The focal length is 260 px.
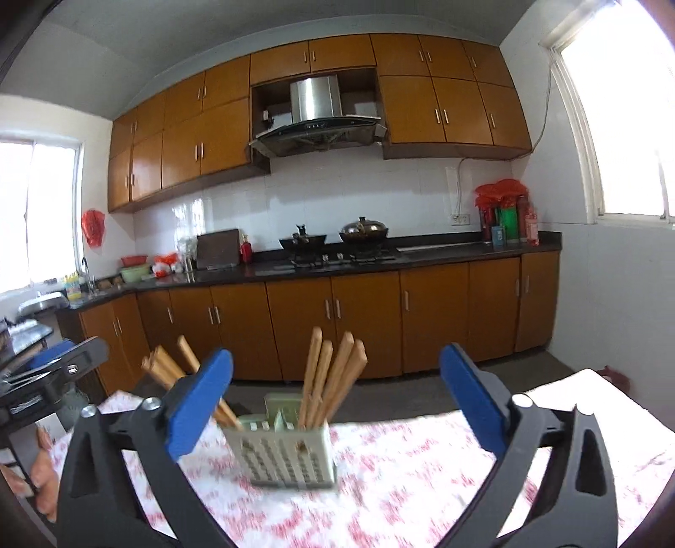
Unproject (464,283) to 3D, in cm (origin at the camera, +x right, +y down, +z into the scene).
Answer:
(73.6, 5.9, 137.8)

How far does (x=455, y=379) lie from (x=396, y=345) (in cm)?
146.4

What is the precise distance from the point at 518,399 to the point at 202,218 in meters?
2.402

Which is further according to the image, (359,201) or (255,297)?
(359,201)

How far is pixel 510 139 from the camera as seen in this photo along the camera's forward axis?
137.8cm

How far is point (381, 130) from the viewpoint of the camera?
152.9 cm

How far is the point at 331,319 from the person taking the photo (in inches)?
57.98

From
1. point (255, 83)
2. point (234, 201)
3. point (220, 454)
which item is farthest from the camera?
point (234, 201)

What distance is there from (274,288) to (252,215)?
0.838 meters

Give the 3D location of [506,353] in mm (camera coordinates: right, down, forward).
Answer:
(1151, 544, 1433)

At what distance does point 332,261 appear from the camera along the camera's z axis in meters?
1.578

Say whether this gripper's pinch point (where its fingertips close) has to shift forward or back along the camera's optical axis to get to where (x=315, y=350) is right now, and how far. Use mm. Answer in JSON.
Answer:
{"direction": "forward", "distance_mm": 85}

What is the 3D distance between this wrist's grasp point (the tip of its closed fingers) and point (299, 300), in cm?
136.2

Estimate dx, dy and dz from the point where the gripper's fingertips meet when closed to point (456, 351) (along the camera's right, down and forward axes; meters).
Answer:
(0.049, -0.004, -0.031)

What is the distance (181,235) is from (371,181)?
68.93 inches

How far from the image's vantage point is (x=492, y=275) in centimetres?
135.4

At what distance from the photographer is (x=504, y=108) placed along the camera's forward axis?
4.372ft

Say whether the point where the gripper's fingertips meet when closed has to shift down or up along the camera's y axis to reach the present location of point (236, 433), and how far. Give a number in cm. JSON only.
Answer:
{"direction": "down", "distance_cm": 15.3}

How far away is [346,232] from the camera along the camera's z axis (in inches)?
63.67

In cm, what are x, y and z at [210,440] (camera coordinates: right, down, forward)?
(-24.0, 31.5, 37.5)

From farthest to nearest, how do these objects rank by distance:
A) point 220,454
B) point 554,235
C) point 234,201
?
point 234,201 > point 554,235 > point 220,454

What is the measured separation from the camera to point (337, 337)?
149.1cm

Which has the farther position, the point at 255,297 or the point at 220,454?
the point at 255,297

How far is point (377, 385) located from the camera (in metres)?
1.527

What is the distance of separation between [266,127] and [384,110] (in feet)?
3.144

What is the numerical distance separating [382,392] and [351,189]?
144.8 cm

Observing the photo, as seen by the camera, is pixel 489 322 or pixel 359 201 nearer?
pixel 489 322
